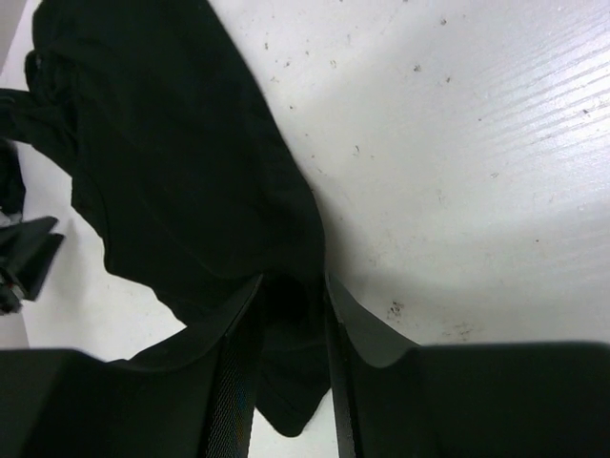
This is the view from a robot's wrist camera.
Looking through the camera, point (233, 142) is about 8.8 in away.
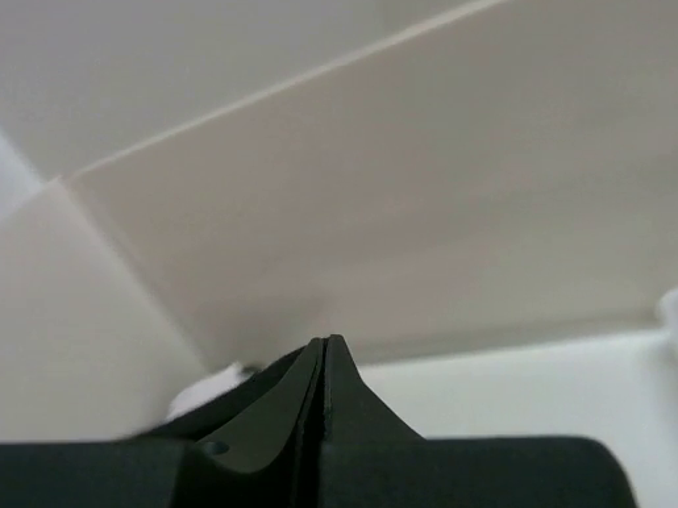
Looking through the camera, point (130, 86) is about 32.1 in away.
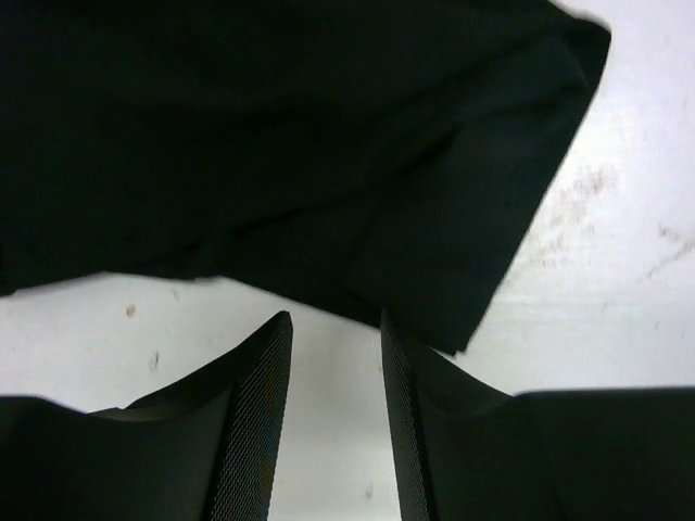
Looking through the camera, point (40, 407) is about 1.4 in away.
